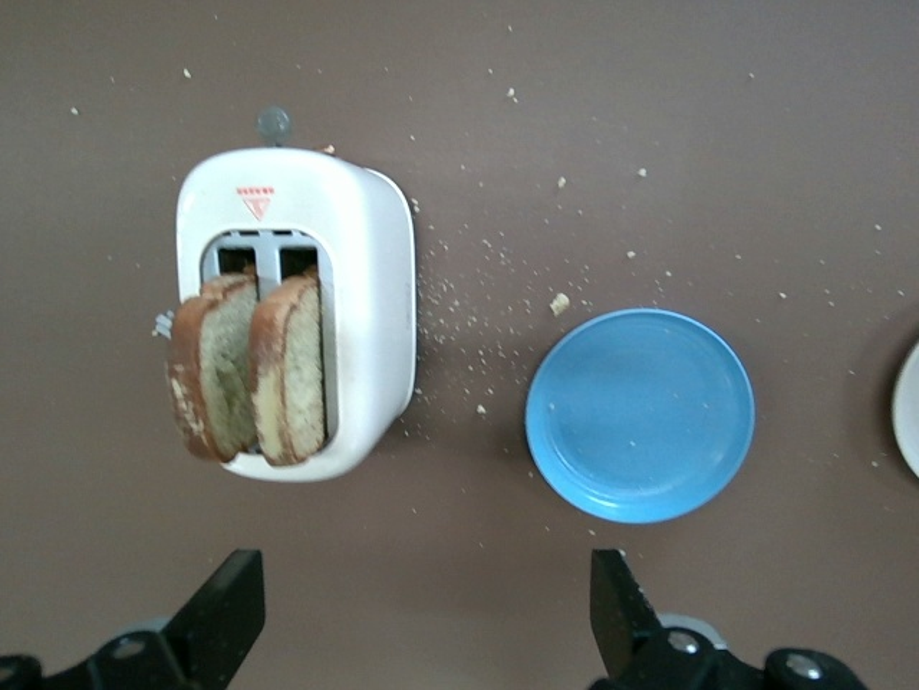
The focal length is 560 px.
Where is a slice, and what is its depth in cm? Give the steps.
Position in the image: (208, 345)
Edges: (211, 281), (211, 459)
Size in pixels = 459 - 281 = 178 px
True size ≈ 10.3 cm
Depth = focal length × true size / size in pixels = 560 × 10.3 / 178 = 32.4 cm
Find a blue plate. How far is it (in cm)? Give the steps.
Position in the image: (639, 403)
Edges: (526, 416), (753, 416)
Size in pixels = 753 - 526 = 227 px
True size ≈ 19.9 cm
Depth = focal length × true size / size in pixels = 560 × 19.9 / 227 = 49.1 cm
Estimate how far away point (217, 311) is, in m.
0.32
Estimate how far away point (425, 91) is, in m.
0.47
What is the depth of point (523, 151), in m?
0.48
